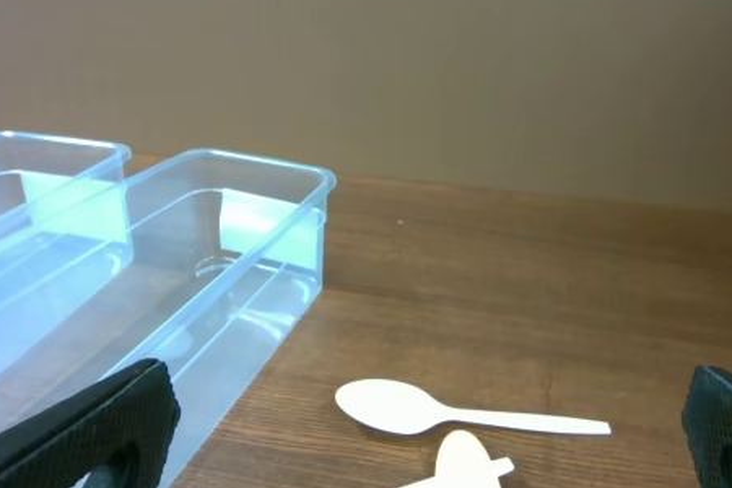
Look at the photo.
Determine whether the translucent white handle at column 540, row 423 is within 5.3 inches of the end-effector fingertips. nope
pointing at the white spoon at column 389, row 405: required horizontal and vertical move left by 1.0 inches, down by 6.8 inches
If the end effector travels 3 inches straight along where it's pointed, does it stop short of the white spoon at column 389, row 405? yep
